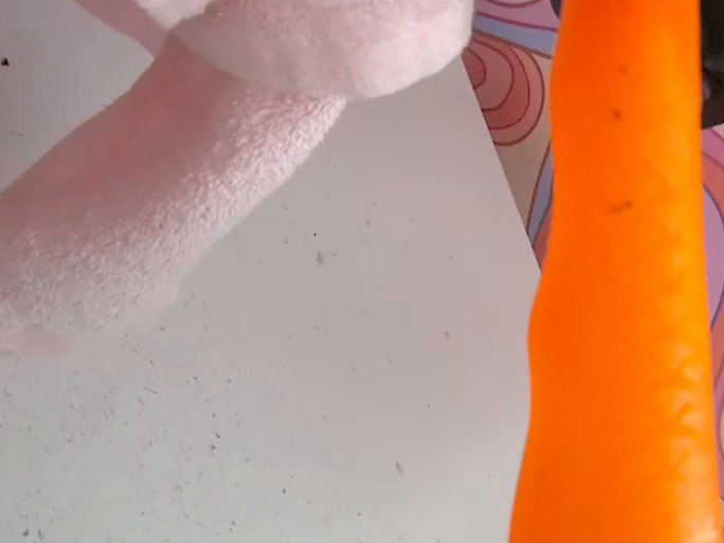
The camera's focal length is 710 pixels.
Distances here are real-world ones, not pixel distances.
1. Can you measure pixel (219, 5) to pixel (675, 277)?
13.3 cm.
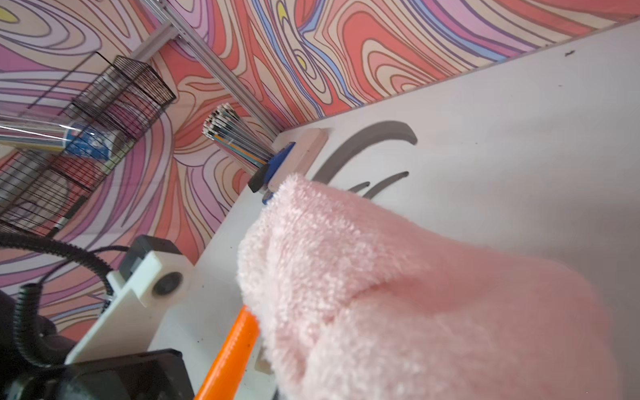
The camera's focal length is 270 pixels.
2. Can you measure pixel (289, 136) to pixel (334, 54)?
27.2 cm.
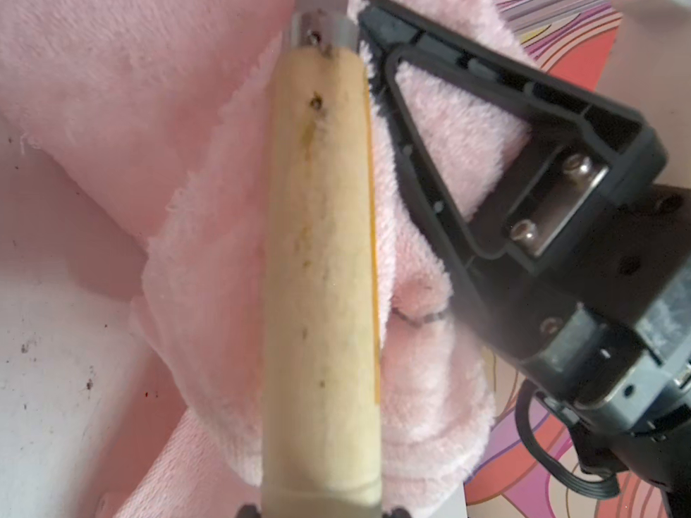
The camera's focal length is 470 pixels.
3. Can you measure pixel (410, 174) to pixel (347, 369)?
6.0 cm.
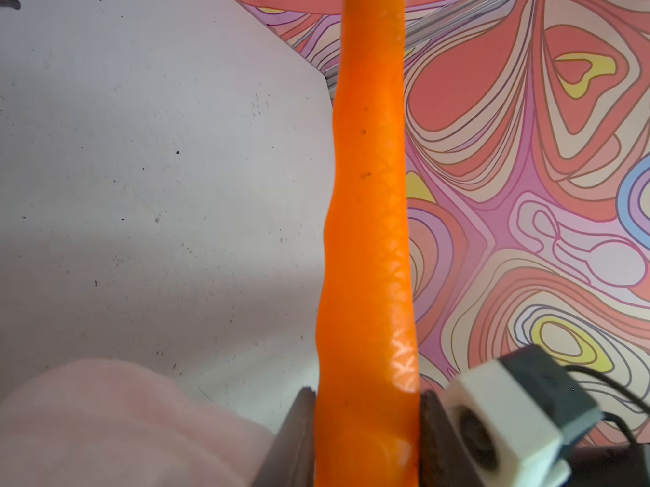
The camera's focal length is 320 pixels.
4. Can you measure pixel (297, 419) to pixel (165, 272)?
28.6 cm.
